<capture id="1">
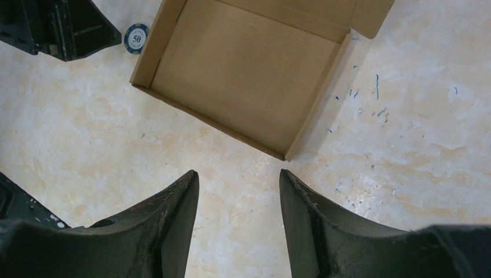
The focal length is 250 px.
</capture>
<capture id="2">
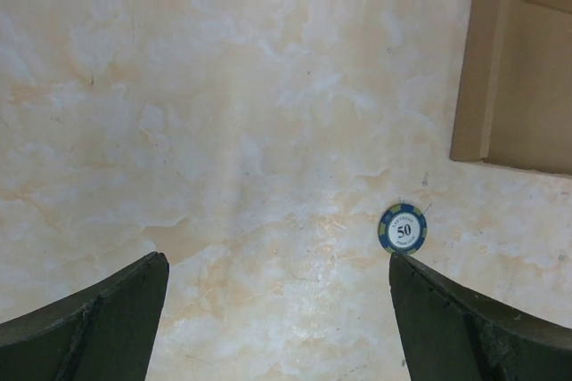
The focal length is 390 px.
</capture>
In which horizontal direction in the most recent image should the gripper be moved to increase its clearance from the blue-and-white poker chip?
left

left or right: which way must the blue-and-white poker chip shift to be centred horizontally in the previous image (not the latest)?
right

